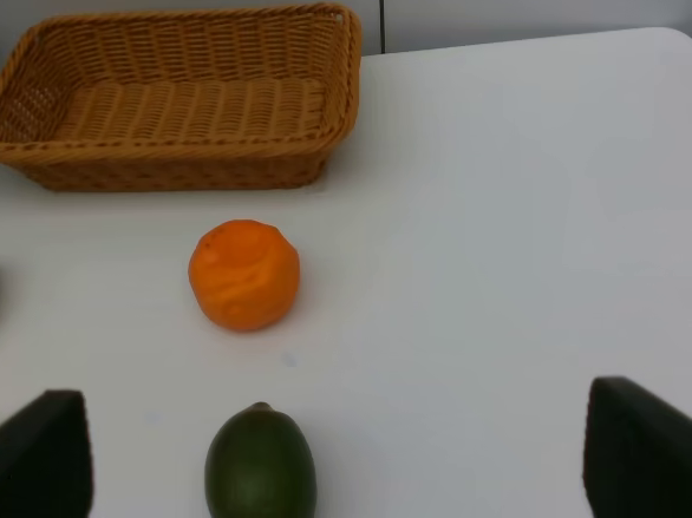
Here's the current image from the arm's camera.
- Estimate how far from the lens the tan basket at pixel (344, 83) is. Answer in inches.
- 21.0 inches, roughly.
- Tell me the sideways offset of the tan basket at pixel (344, 83) relative to the end effector. Answer in inches.
- About 0.8 inches right.
